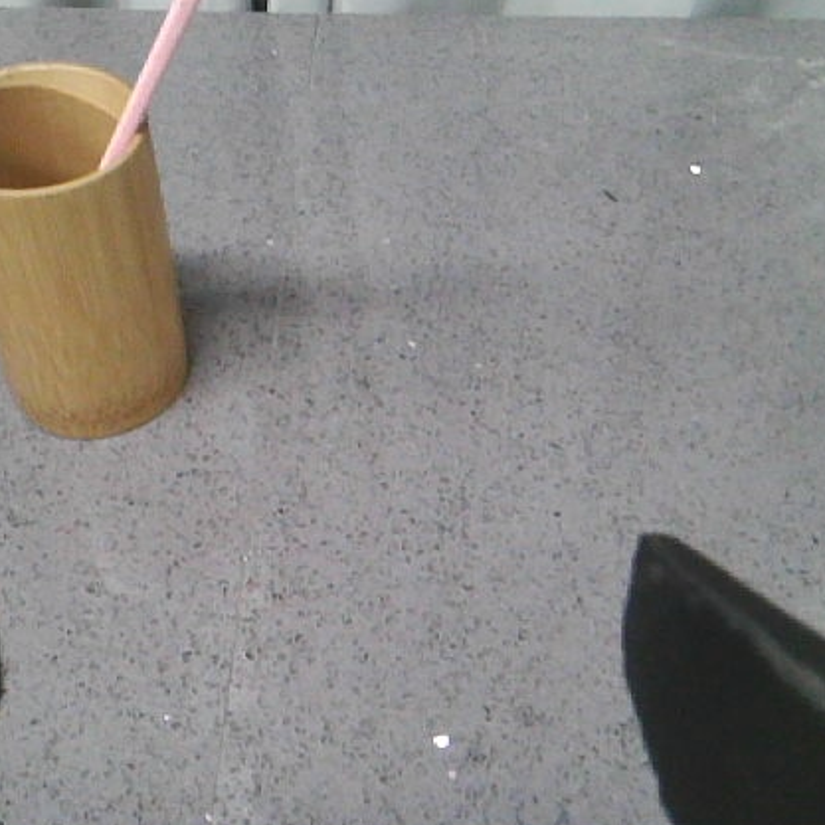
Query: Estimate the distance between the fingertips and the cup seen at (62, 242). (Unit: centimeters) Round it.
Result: That's about 24 centimetres.
